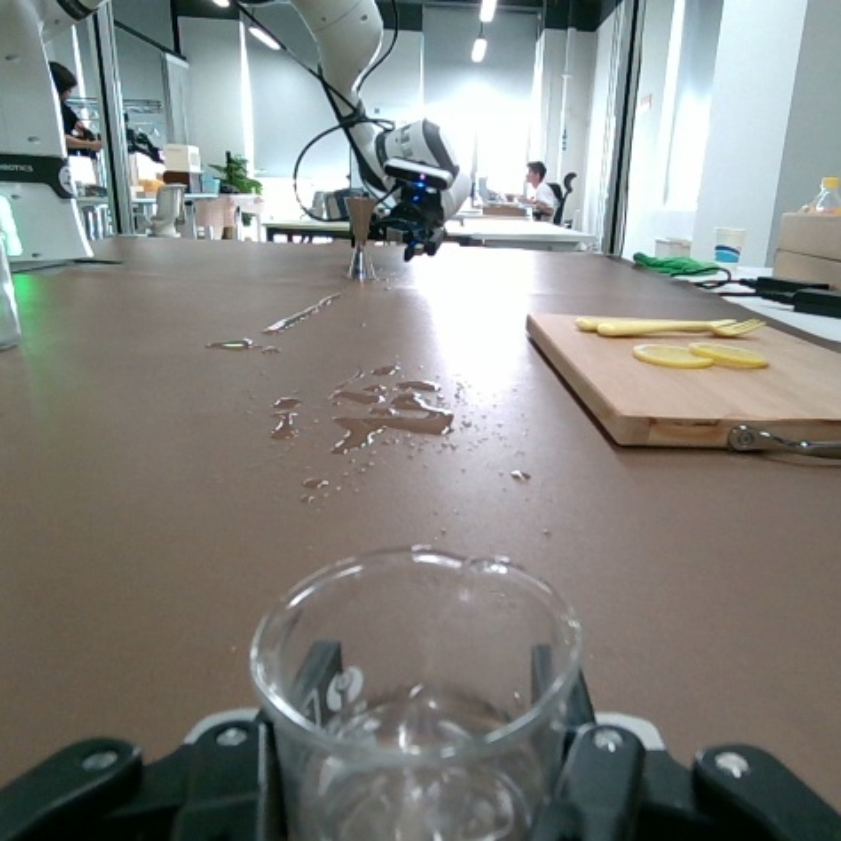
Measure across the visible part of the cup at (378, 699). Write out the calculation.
Real size ≈ 5.7 cm
Edges: (261, 699), (568, 699)
Size in the image = 568 - 261 = 307 px
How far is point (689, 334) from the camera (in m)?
0.59
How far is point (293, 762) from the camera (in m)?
0.12
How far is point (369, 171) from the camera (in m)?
0.97
